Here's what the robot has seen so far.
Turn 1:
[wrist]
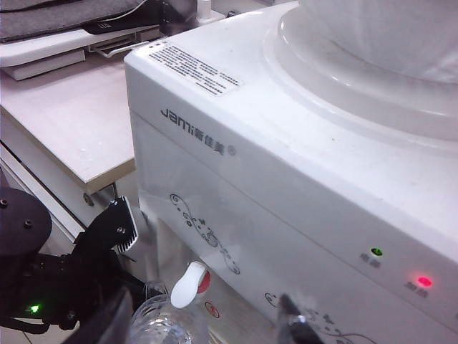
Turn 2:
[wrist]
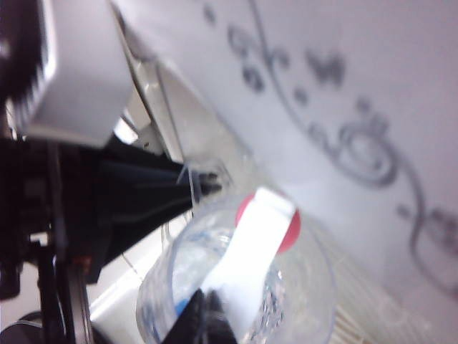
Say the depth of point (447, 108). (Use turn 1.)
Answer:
18.7 cm
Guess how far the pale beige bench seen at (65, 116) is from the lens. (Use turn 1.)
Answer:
50.4 cm
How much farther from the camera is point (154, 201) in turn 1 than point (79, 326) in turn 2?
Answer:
18.1 cm
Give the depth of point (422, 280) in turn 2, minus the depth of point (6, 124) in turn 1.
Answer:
-50.2 cm
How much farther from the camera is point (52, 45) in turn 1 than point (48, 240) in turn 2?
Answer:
41.0 cm
